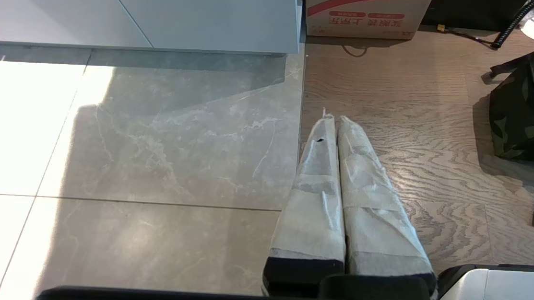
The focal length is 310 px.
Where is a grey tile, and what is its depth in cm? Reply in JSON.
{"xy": [181, 136], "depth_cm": 76.8}
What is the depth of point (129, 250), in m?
0.672
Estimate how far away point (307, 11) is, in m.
0.789
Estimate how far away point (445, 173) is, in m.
0.733
